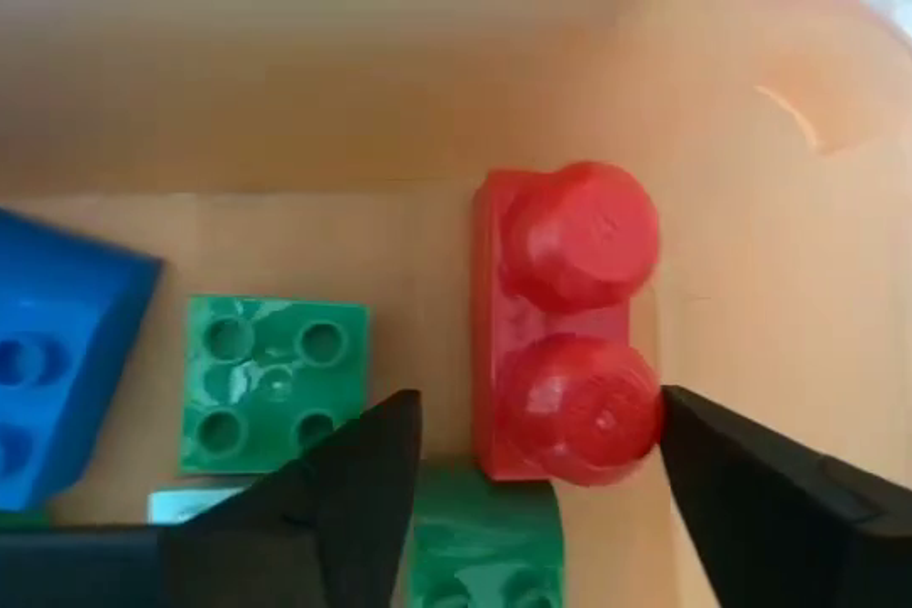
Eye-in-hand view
Q: When the wrist drifts right in the image from above the blue brick @ <26, 353>, is it going toward or away from the red two-stud brick @ <564, 321>?
A: toward
Q: If you traced a finger across the picture starting from its right side, would it hit the red two-stud brick @ <564, 321> after the blue brick @ <26, 353>?
A: no
